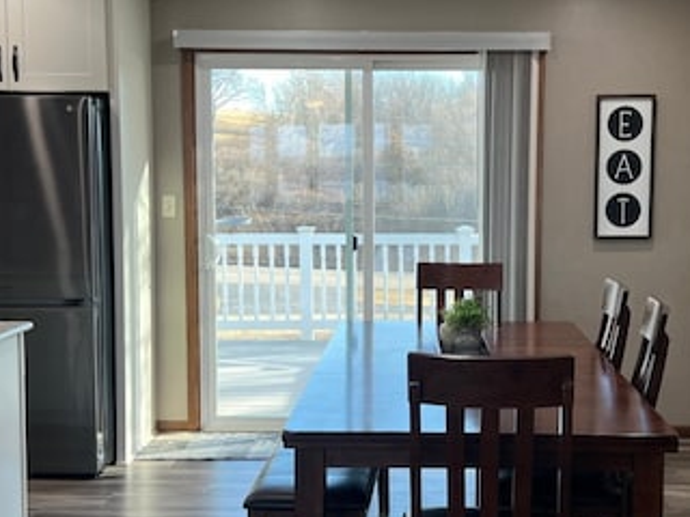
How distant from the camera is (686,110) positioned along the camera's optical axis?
5142mm

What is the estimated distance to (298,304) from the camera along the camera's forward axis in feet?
18.2

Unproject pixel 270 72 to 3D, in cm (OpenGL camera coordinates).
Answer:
(-38, 98, -537)

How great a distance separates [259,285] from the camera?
552 cm

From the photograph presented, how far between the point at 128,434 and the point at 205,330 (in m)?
0.74

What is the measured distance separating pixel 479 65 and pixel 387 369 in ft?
7.70

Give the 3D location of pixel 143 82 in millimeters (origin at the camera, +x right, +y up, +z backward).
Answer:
(-1015, 889, -5232)

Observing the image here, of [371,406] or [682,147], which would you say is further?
[682,147]

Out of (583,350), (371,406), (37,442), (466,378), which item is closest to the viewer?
(466,378)

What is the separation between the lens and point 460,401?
2358 mm

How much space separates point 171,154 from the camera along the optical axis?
5397 millimetres

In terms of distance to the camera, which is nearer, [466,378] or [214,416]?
[466,378]

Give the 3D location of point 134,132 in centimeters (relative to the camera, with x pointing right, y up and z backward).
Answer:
(-103, 62, -507)

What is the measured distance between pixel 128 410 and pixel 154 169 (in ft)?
4.14

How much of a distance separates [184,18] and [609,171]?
2.33m

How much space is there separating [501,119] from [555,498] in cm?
261

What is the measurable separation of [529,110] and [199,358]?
218cm

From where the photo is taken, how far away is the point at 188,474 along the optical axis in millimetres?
4794

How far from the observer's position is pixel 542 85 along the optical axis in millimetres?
5188

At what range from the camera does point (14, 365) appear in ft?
12.0

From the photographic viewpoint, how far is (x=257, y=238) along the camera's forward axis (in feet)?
17.9

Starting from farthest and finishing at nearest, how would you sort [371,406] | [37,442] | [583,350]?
[37,442], [583,350], [371,406]
